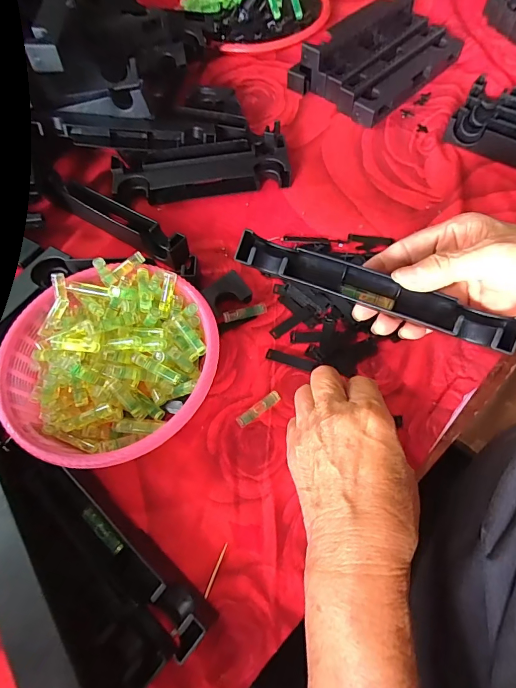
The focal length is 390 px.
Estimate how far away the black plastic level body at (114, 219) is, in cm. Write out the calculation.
Opposite edges: (47, 179), (197, 265)
Actual span ≈ 18.3 cm
Span in pixels = √((197 − 47)² + (265 − 179)²) = 173 px
Depth = focal length × actual span ÷ span in pixels = 390 × 18.3 ÷ 173 = 41.3 cm
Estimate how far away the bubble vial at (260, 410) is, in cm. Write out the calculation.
Opposite edges: (238, 425), (279, 394)
Actual span ≈ 4.3 cm
Span in pixels = √((279 − 238)² + (425 − 394)²) = 51 px
Depth = focal length × actual span ÷ span in pixels = 390 × 4.3 ÷ 51 = 32.9 cm
